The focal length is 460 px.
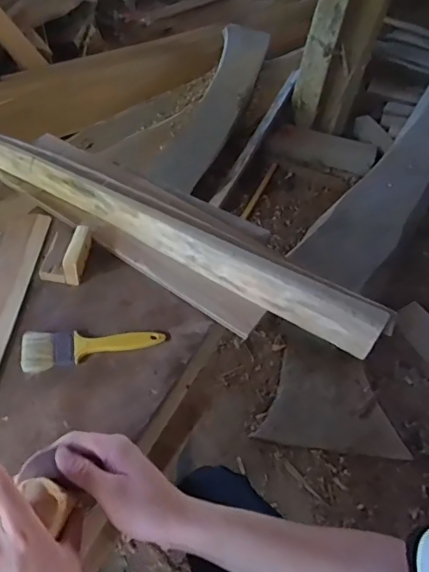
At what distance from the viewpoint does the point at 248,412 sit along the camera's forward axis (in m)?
1.366

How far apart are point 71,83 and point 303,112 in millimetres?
1098

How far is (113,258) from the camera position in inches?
26.76

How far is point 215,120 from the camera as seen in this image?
1940 mm

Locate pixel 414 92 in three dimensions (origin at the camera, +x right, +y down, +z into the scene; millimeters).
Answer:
(1059, -1039, 2485)

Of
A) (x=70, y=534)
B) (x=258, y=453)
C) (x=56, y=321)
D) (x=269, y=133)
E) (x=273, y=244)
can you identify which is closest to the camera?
(x=70, y=534)

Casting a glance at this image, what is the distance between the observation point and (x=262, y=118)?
215.7 centimetres

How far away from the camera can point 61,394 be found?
55.4 centimetres

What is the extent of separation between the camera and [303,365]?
4.757 feet

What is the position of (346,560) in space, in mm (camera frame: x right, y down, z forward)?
(117, 247, 475)

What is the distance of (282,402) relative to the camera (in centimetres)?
138.4

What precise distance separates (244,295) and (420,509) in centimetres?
90.2

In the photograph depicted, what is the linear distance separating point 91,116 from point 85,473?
1.968m

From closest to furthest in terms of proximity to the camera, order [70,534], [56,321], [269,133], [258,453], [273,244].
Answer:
[70,534] → [56,321] → [258,453] → [273,244] → [269,133]

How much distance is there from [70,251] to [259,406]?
90.4cm

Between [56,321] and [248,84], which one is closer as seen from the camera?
[56,321]

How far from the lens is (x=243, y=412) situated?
1367 mm

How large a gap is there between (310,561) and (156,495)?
0.152 meters

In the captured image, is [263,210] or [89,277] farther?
[263,210]

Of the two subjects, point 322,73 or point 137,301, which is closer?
point 137,301

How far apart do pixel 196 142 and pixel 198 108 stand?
0.162 m

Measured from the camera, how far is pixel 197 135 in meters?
1.957

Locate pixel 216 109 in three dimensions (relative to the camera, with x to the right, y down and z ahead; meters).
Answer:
(0.009, -0.766, 1.939)
